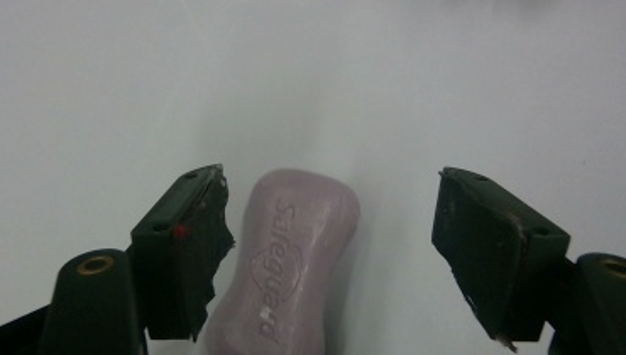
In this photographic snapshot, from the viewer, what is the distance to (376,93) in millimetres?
208

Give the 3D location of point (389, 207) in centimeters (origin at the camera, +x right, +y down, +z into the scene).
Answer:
(3.9, 1.5, 18.7)

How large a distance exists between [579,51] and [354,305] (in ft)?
0.59

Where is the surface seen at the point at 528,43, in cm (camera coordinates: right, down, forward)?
(11.9, -7.4, 20.7)

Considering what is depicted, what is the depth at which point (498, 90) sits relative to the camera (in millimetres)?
200

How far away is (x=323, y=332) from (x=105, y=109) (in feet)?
0.62

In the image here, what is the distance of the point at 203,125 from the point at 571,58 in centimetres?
20.5

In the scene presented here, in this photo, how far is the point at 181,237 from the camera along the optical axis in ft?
0.24

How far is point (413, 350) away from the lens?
0.17 meters

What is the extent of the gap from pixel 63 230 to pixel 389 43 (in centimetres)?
22.0

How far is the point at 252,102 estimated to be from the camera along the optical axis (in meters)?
0.22

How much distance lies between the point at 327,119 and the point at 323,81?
0.02 metres

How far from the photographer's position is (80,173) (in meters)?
0.22

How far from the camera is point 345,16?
0.23 meters

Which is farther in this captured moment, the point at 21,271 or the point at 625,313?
the point at 21,271

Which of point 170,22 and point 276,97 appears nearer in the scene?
point 276,97

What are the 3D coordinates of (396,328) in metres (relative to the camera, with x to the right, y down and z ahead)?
(0.038, 0.070, 0.170)

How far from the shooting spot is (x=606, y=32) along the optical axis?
0.20m

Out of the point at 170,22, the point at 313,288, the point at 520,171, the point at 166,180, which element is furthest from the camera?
the point at 170,22

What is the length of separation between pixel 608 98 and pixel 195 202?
0.21m

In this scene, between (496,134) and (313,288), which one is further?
(496,134)

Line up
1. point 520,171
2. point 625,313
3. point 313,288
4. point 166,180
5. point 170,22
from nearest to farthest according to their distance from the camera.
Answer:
1. point 625,313
2. point 313,288
3. point 520,171
4. point 166,180
5. point 170,22

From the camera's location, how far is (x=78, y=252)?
20.2cm
